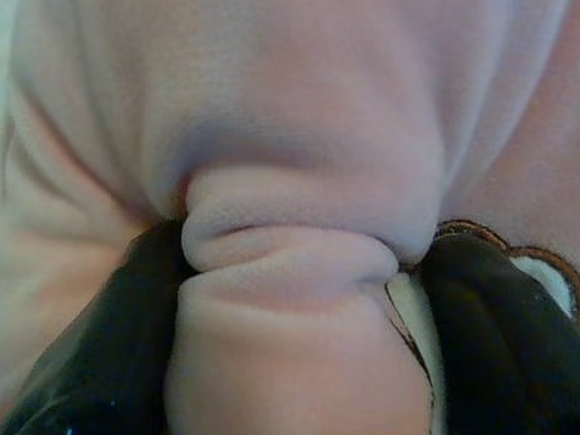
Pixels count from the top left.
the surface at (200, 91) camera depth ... 6.6 centimeters.
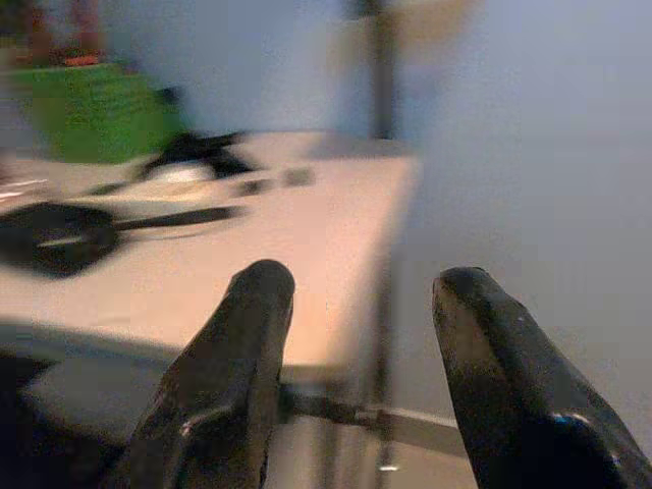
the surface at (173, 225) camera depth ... 37.8 centimeters.
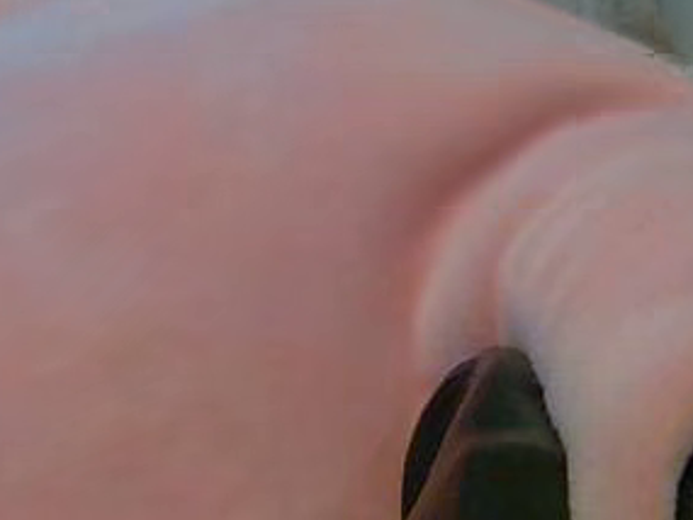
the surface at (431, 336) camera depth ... 10.5 centimeters.
